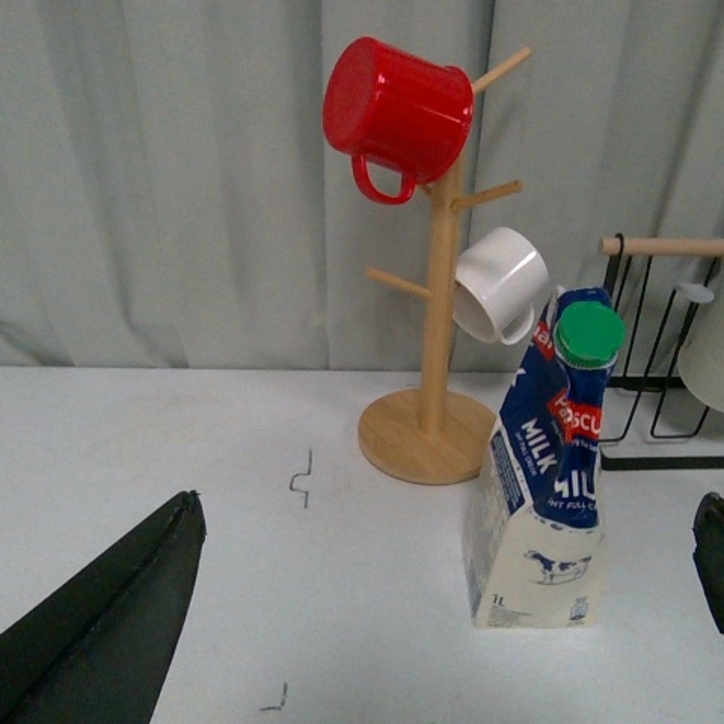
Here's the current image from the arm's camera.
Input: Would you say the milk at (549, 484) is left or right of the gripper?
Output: Right
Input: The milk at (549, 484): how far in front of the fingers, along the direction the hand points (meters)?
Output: 0.160 meters
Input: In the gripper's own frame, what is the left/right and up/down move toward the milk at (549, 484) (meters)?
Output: Right by 0.077 meters, down by 0.135 meters
